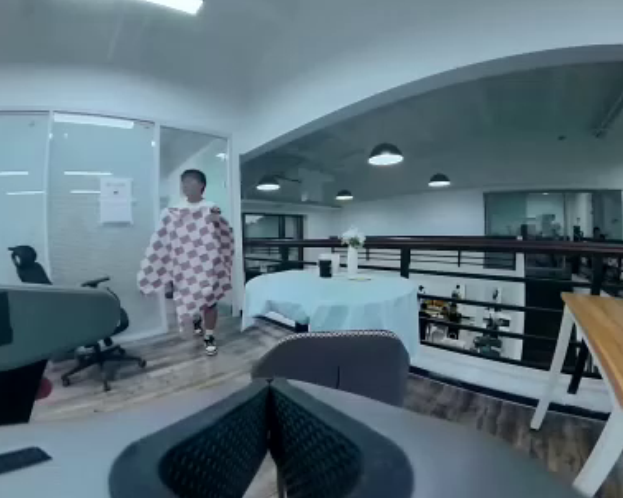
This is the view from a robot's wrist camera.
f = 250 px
**Is the point at (236,291) further away from the camera than the point at (78,406)?**
Yes

**Depth of the point at (51,164) from the viewer?**
Approx. 4.8 feet

**From this vantage point, how far off is the point at (323,73)?**
Approx. 6.9 feet

**how far is it the point at (142,175) to the point at (236,291)**
Approx. 5.8 feet

**Please tell me the depth of the point at (142,175) as seen from the camera.**
Approx. 7.0 feet

**How far into the scene is the point at (119,338), counting from the camera?**
Approx. 6.4 feet

**Judging from the image, how far is the point at (51,164) from the point at (185,60)?**
Approx. 6.4 feet

